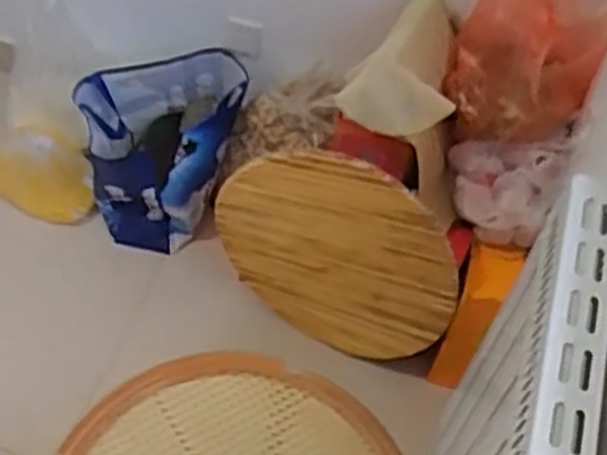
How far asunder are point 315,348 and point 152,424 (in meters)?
0.704

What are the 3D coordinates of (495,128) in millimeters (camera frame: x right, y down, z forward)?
(348, -179, 1535)

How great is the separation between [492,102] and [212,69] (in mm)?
620

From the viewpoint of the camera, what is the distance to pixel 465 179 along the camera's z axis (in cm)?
153.3

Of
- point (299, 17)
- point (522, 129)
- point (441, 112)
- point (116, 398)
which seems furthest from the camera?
point (299, 17)

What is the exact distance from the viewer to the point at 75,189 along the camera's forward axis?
5.811 ft

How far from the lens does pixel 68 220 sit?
1800 mm

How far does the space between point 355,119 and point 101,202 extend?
0.603 meters

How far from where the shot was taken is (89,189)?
1.761 metres

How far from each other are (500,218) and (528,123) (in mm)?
179

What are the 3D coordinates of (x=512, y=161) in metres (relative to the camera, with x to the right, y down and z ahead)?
(0.372, -0.117, 1.504)

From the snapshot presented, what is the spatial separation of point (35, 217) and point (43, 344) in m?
0.291

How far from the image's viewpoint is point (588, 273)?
874mm

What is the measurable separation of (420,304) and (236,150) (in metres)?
0.523

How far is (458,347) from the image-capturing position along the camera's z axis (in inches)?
60.94

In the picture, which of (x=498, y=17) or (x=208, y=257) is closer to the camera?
(x=498, y=17)

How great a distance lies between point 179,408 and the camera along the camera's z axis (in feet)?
3.361

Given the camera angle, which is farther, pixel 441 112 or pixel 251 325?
pixel 251 325

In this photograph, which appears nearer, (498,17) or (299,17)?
(498,17)

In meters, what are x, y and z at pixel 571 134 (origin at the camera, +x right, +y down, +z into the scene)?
(0.464, -0.159, 1.469)

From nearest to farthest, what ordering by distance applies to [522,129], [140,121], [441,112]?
1. [441,112]
2. [522,129]
3. [140,121]

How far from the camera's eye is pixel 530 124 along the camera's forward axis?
150.3cm

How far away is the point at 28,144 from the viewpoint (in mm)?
1793
